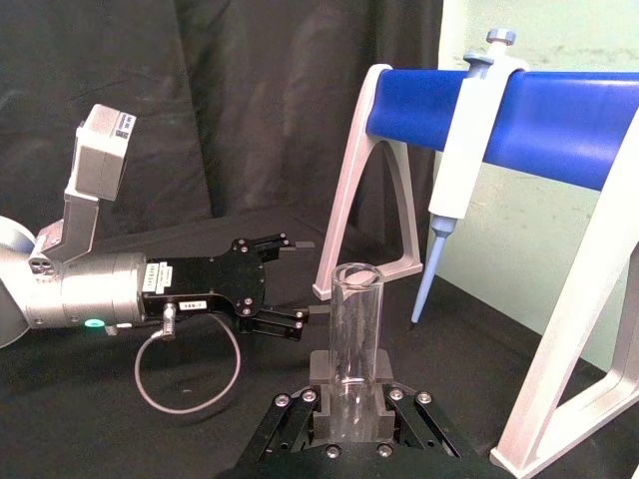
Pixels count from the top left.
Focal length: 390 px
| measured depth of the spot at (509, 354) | 0.42 m |
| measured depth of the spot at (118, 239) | 0.67 m |
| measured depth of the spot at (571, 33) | 0.60 m |
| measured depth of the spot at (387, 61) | 0.75 m |
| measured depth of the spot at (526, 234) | 0.76 m |
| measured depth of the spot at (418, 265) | 0.58 m |
